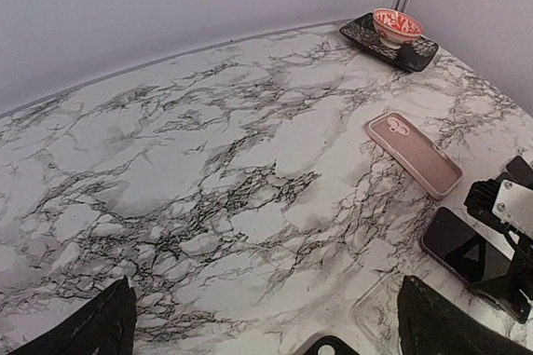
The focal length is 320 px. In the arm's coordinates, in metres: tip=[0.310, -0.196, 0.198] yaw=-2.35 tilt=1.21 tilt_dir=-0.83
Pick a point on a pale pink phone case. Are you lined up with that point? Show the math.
Pale pink phone case: pixel (417, 154)
Going straight down, the gripper lands at: (242, 353)
Offset right in the image ~ 0.243 m
Offset up in the image ~ 0.244 m
Image right, in the arm's axes = (cos(yaw), sin(yaw)) = (cos(-2.35), sin(-2.35)) = (-0.703, -0.711)
Image up, in the arm's axes = (-sin(yaw), cos(yaw)) = (0.711, -0.703)
Move = offset right * image right + offset up * image up = 0.243 * (-0.703, -0.711) + 0.244 * (0.711, -0.703) = (0.003, -0.344) m
Target = tip + move = (0.310, -0.196) + (0.003, -0.344) = (0.313, -0.540) m
Distance to move = sqrt(0.003**2 + (-0.344)**2) = 0.344 m
Lined up (within 0.02 m)? 0.344 >= 0.02, so no
